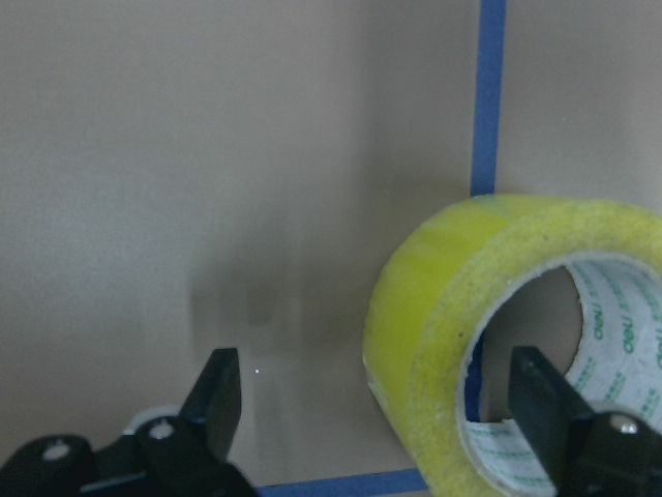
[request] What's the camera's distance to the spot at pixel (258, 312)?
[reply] It's 17.4cm away.
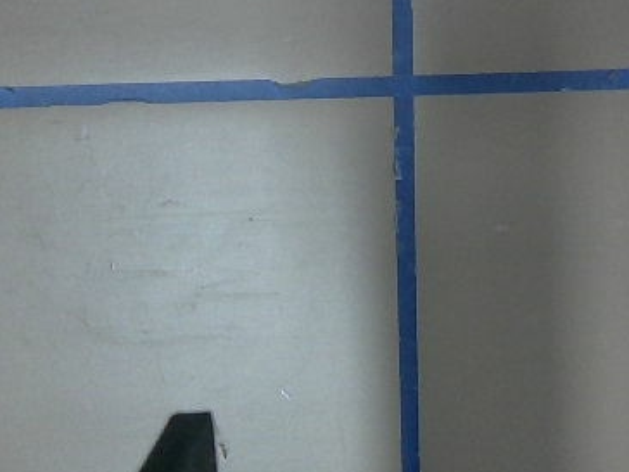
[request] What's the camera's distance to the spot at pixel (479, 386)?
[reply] It's 42.8cm away.
